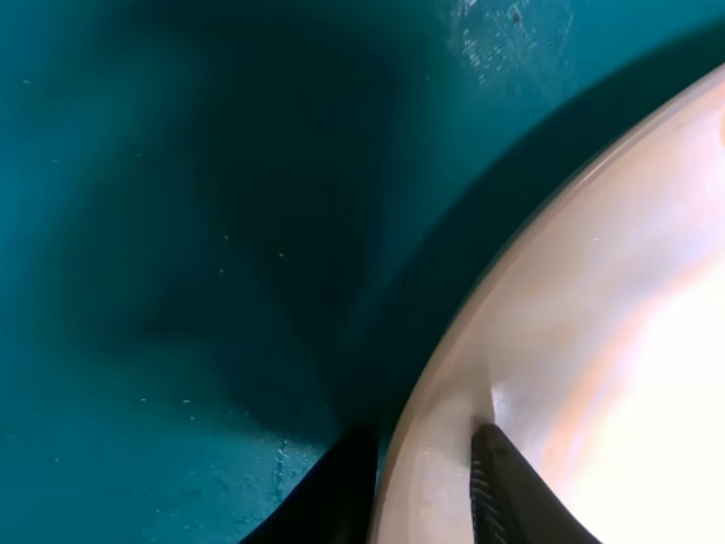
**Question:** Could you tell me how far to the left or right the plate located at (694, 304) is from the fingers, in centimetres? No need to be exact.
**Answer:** About 5 cm right.

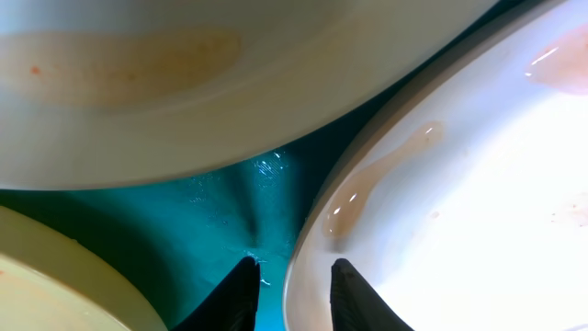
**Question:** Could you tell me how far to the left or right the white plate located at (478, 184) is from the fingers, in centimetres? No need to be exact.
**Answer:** About 6 cm right.

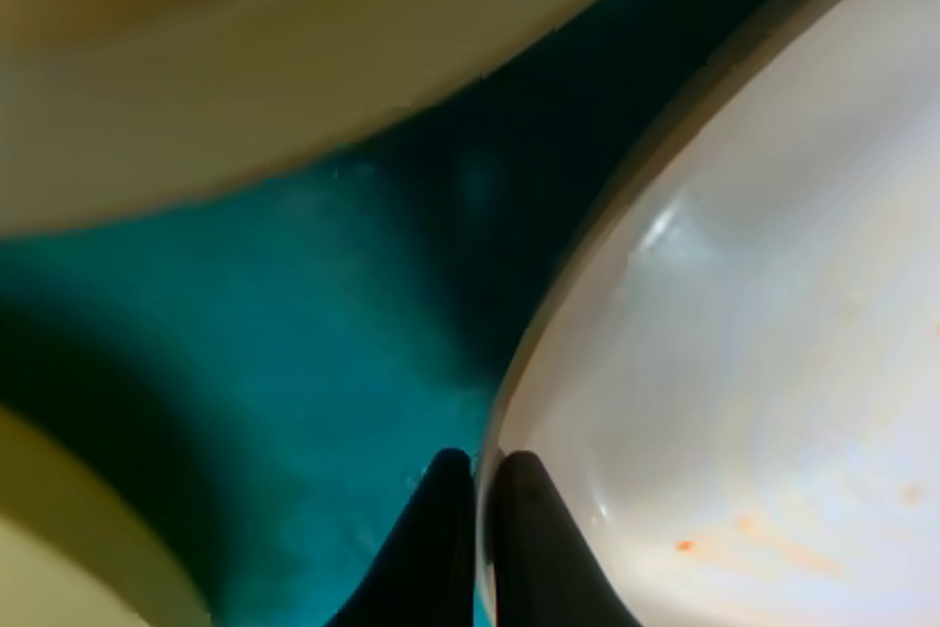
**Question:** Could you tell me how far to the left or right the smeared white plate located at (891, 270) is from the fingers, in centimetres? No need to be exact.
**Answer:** About 5 cm right.

